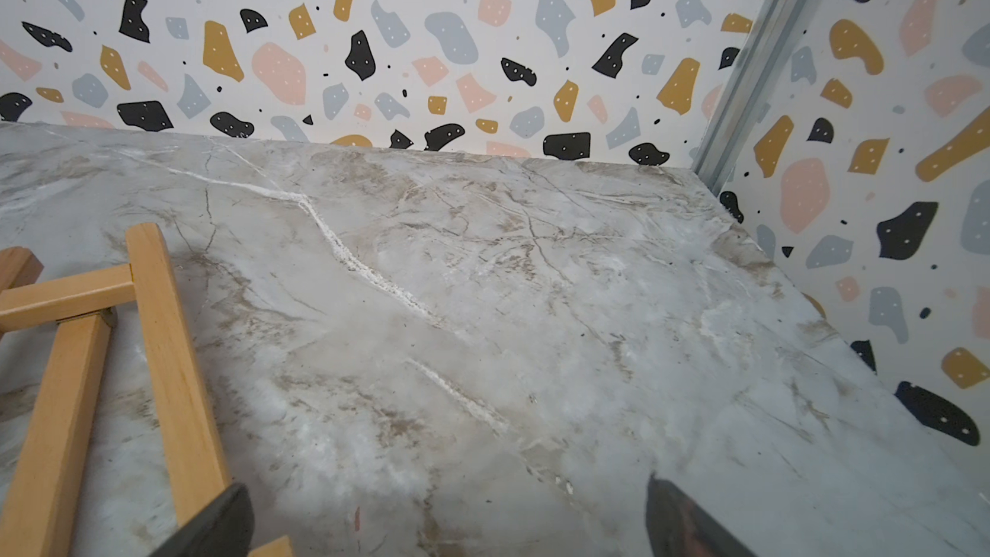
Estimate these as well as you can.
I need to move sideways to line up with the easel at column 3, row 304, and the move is 24 centimeters left.
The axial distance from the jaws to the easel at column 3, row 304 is 12 centimeters.
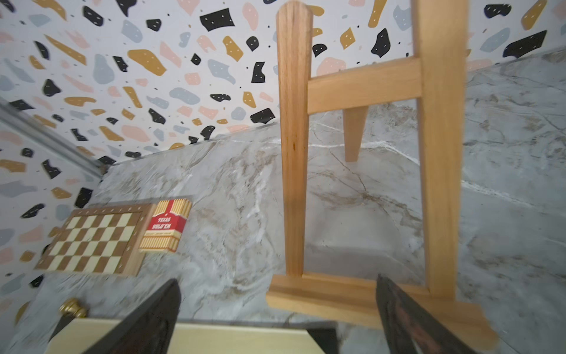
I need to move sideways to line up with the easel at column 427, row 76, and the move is 9 centimeters right.
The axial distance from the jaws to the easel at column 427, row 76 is 7 centimeters.
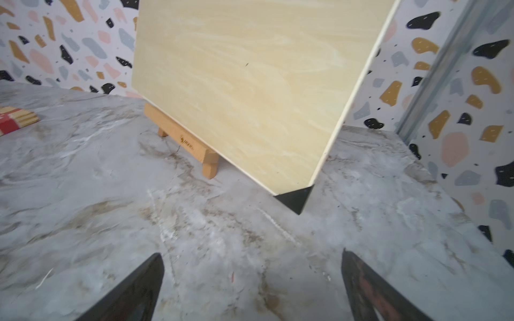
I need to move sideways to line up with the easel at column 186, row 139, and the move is 10 centimeters left.
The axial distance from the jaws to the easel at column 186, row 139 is 18 centimeters.
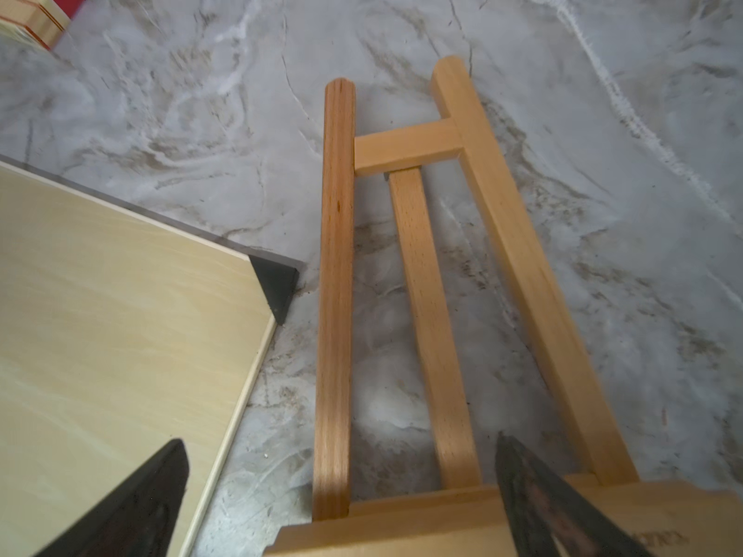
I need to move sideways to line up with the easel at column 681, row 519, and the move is 13 centimeters right.
